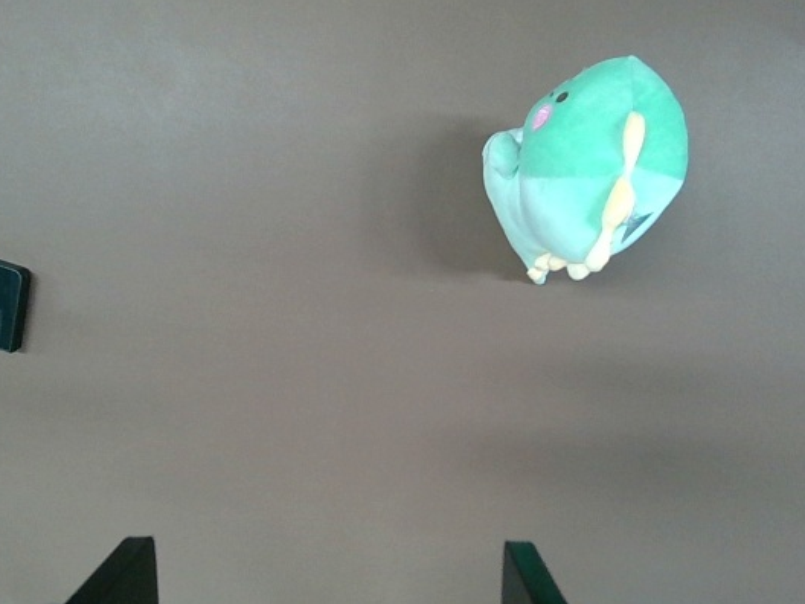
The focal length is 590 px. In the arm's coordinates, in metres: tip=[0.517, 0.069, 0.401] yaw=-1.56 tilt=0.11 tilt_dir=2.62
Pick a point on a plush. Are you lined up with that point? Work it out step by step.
Plush: at (581, 179)
Going straight down, the gripper lands at: (381, 314)
Gap right in the image ≈ 0.130 m
Gap up in the image ≈ 0.113 m
Image right, in the arm's axes = (cos(yaw), sin(yaw)) = (cos(-1.56), sin(-1.56)) = (0.011, -1.000)
Image up, in the arm's axes = (-sin(yaw), cos(yaw)) = (1.000, 0.011)
Move = gap right × image right + gap up × image up = 0.130 × (0.011, -1.000) + 0.113 × (1.000, 0.011) = (0.114, -0.129) m
Goal = tip + move = (0.517, 0.069) + (0.114, -0.129) = (0.631, -0.060) m
Distance to move = √(0.114² + (-0.129)²) = 0.172 m
Lined up (within 0.02 m)? 0.172 ≥ 0.02, so no
